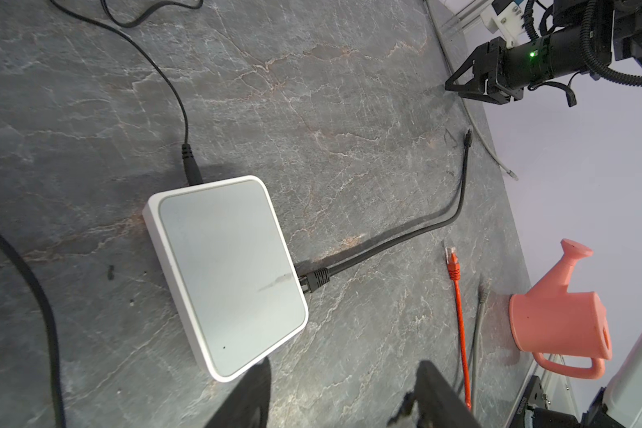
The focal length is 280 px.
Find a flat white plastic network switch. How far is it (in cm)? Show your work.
Position in the image: (228, 269)
Edges: (172, 295), (289, 253)
Span in the image = sqrt((289 - 172)^2 + (295 - 253)^2) = 124 px
Real span ≈ 7.2 cm
Distance = focal length * real span / span in the image = 280 * 7.2 / 124 = 16.3 cm
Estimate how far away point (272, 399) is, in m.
0.189
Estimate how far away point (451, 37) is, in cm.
58.7
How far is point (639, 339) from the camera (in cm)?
33.3
